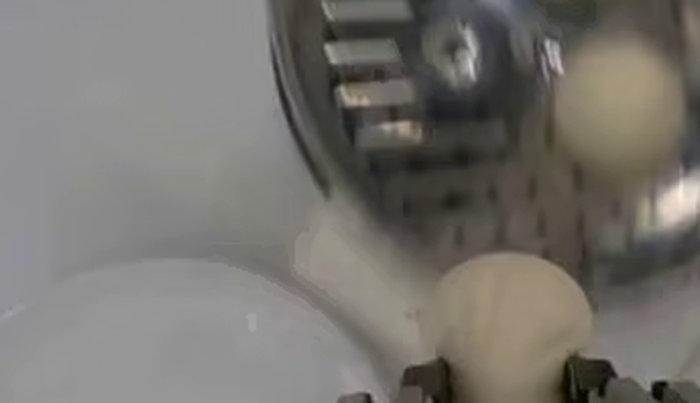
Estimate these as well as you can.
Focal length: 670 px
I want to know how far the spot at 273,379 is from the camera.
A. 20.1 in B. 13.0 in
A
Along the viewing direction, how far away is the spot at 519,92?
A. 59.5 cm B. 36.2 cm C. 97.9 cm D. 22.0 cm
B
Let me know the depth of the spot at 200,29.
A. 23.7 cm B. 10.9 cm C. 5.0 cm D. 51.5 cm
D
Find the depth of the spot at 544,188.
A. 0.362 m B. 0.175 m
A
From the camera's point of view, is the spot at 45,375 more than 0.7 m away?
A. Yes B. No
B
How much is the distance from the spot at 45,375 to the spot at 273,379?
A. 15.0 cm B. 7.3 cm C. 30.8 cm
A
